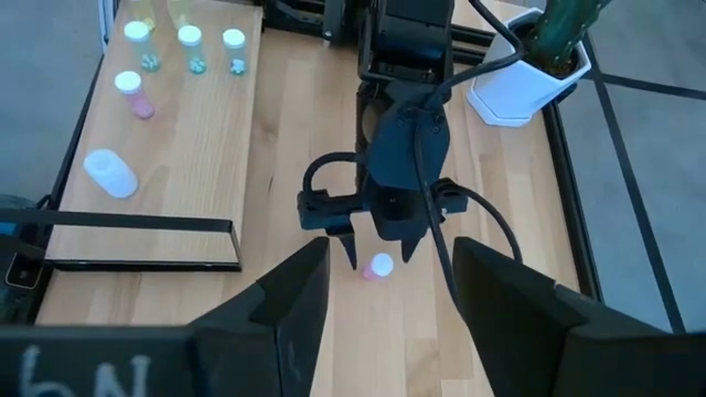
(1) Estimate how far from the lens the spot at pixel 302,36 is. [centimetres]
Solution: 61.6
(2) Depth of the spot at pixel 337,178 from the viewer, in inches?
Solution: 20.9
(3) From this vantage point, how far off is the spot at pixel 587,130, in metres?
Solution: 1.960
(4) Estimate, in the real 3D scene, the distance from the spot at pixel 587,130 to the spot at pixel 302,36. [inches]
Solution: 76.4
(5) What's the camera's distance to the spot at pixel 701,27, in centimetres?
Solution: 262.8
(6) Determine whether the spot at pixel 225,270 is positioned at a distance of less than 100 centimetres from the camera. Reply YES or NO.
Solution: YES
